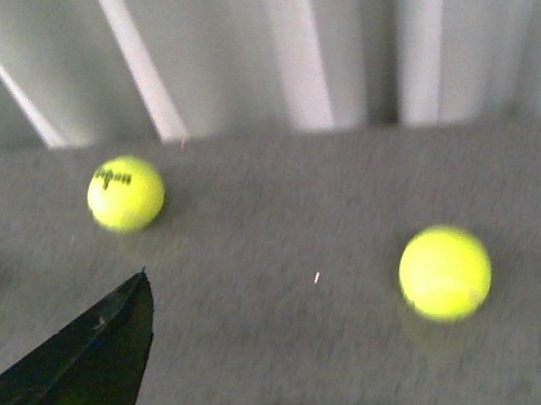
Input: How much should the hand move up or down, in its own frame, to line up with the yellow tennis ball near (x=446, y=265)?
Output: down: 6.6 in
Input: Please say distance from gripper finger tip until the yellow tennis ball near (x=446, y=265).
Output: 11.0 in
